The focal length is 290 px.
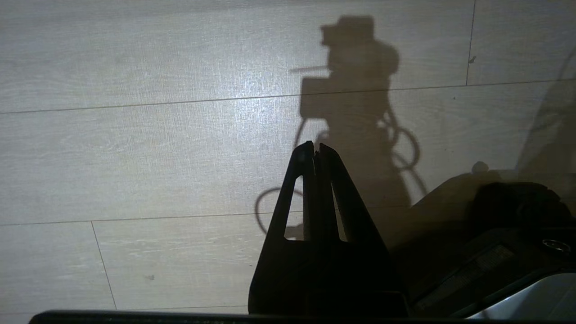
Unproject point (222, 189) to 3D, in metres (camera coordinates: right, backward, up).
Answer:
(-0.113, -0.495, -0.042)

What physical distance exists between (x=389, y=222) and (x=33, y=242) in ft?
2.130

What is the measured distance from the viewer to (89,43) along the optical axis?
431mm

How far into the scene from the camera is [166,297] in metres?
0.565

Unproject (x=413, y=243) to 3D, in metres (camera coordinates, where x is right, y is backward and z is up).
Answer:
(0.221, -0.521, -0.140)

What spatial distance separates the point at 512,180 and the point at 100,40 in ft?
2.251

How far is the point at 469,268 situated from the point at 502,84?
11.64 inches

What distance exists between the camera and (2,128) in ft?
1.551

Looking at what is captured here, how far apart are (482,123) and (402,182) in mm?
151

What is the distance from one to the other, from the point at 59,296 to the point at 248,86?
56.0cm

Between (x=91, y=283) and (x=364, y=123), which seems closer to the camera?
(x=364, y=123)

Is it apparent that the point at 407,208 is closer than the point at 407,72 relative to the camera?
No

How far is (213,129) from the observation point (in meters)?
0.466

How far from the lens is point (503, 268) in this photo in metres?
0.280

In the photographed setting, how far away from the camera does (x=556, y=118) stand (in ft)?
1.484

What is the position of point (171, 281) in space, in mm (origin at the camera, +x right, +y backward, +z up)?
(-224, -553, -222)

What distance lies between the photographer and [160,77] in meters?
0.443

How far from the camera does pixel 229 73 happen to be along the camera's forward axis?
0.440 metres

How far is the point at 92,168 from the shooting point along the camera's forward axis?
1.604ft

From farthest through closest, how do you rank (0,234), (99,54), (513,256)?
1. (0,234)
2. (99,54)
3. (513,256)

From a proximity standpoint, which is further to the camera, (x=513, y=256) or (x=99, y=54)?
(x=99, y=54)

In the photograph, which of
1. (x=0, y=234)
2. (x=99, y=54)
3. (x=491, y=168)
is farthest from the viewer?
(x=0, y=234)

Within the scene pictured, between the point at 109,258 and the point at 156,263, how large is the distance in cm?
8.8
